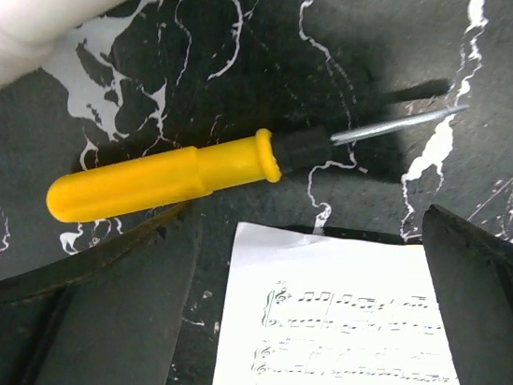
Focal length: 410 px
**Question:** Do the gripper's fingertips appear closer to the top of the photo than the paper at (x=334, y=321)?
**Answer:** yes

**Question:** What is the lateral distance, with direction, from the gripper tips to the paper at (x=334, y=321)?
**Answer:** right: 0.4 inches

